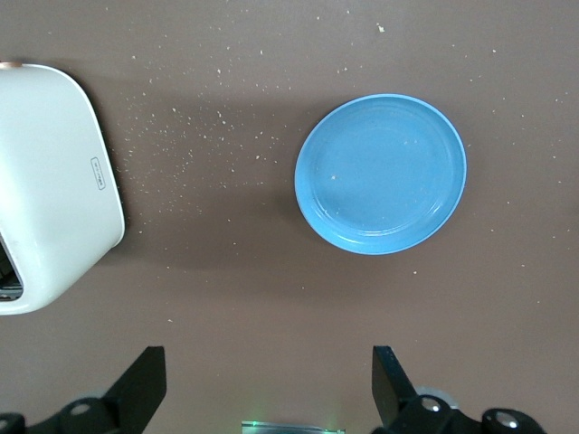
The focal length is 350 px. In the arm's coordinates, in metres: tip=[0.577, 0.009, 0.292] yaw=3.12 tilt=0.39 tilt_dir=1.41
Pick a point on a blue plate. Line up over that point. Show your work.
Blue plate: at (381, 171)
Where the gripper would land: (296, 165)
Gap right in the image ≈ 0.102 m
Gap up in the image ≈ -0.013 m
Image right, in the arm's axes = (cos(yaw), sin(yaw)) = (cos(3.12), sin(3.12)) = (-1.000, 0.022)
Image up, in the arm's axes = (-sin(yaw), cos(yaw)) = (-0.022, -1.000)
Move = gap right × image right + gap up × image up = 0.102 × (-1.000, 0.022) + (-0.013) × (-0.022, -1.000) = (-0.102, 0.015) m
Goal = tip + move = (0.577, 0.009) + (-0.102, 0.015) = (0.475, 0.024) m
Distance to move = √((-0.102)² + 0.015²) = 0.103 m
Lined up before moving (within 0.02 m)? 0.103 ≥ 0.02, so no
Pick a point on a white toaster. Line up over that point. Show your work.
White toaster: at (61, 212)
Where the gripper would land: (296, 165)
Gap right in the image ≈ -0.227 m
Gap up in the image ≈ -0.014 m
Image right, in the arm's axes = (cos(yaw), sin(yaw)) = (cos(3.12), sin(3.12)) = (-1.000, 0.022)
Image up, in the arm's axes = (-sin(yaw), cos(yaw)) = (-0.022, -1.000)
Move = gap right × image right + gap up × image up = -0.227 × (-1.000, 0.022) + (-0.014) × (-0.022, -1.000) = (0.227, 0.009) m
Goal = tip + move = (0.577, 0.009) + (0.227, 0.009) = (0.804, 0.018) m
Distance to move = √(0.227² + 0.009²) = 0.227 m
Lined up before moving (within 0.02 m)? 0.227 ≥ 0.02, so no
